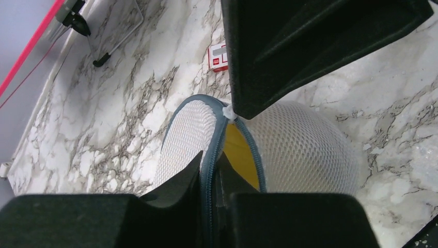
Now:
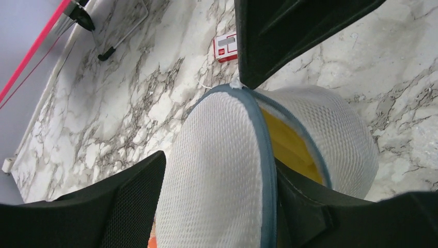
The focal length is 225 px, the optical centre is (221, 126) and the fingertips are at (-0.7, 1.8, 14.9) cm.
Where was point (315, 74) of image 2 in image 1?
[312, 87]
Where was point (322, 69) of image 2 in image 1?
[319, 82]
